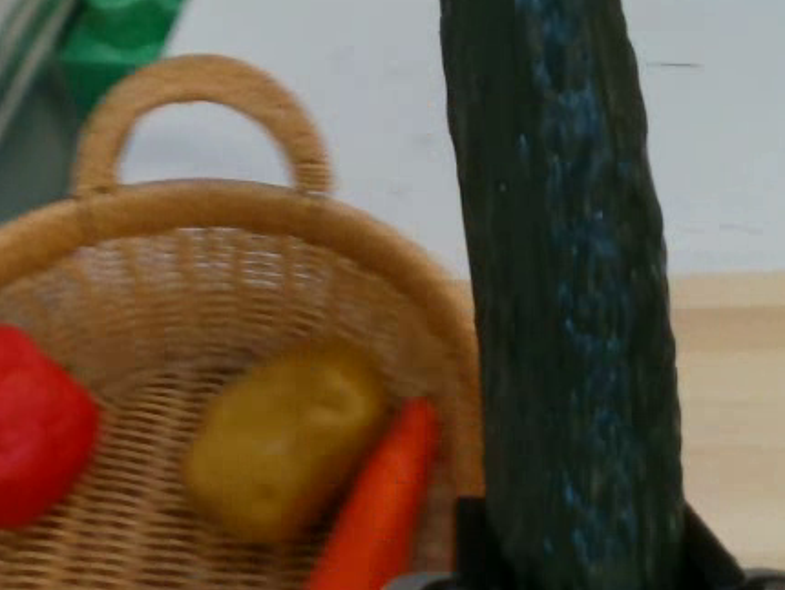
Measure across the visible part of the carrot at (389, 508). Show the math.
Real size ≈ 2.6 cm
Endpoints: (351, 491), (417, 522)
Apparent size = √((417 - 351)² + (522 - 491)²) = 73 px
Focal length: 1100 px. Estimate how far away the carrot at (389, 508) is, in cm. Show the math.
Distance = focal length × real size / apparent size = 1100 × 2.6 / 73 = 39.2 cm
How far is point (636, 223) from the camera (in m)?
0.147
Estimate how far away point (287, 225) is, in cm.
44.8
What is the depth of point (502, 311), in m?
0.151
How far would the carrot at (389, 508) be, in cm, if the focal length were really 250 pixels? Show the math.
Distance = focal length × real size / apparent size = 250 × 2.6 / 73 = 8.9 cm
